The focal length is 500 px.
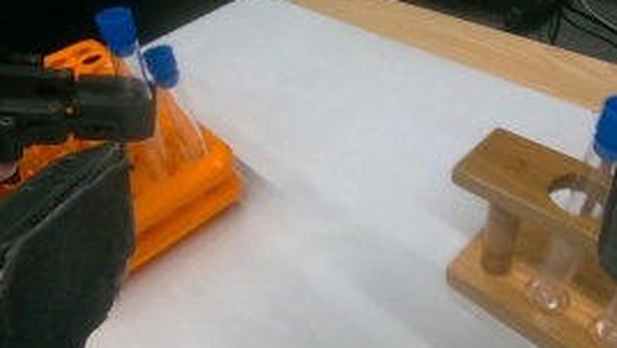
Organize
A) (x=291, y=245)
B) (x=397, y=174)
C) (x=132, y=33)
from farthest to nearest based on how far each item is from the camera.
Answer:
(x=397, y=174)
(x=291, y=245)
(x=132, y=33)

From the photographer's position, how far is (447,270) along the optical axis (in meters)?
0.258

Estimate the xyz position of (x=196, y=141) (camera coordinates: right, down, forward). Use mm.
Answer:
(-66, -19, 297)

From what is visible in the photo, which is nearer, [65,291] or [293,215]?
[65,291]

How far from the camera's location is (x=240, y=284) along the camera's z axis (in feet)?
0.946

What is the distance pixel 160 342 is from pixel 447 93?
26.6 centimetres

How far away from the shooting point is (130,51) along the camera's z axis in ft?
0.797

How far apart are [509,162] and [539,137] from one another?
15.1 centimetres

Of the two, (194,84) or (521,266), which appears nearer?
(521,266)

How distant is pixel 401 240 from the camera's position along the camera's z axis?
0.292 meters

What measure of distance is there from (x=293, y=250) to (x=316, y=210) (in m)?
0.032

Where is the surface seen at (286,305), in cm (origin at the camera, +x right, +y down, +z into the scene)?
(-1.2, 7.0, 27.4)

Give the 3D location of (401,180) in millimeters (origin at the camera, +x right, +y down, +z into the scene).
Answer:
(61, 4, 327)

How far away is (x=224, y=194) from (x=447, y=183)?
0.462 ft

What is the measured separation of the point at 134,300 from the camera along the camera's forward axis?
0.956 ft

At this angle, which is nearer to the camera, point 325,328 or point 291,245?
point 325,328

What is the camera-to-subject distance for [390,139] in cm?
35.8

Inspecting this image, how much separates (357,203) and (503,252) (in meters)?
0.103

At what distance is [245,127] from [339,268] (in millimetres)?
157

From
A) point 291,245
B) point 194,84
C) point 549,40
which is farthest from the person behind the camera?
point 549,40

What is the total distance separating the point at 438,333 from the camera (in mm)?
249

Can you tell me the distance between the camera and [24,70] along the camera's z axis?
0.256 meters

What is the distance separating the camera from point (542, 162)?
20.2cm
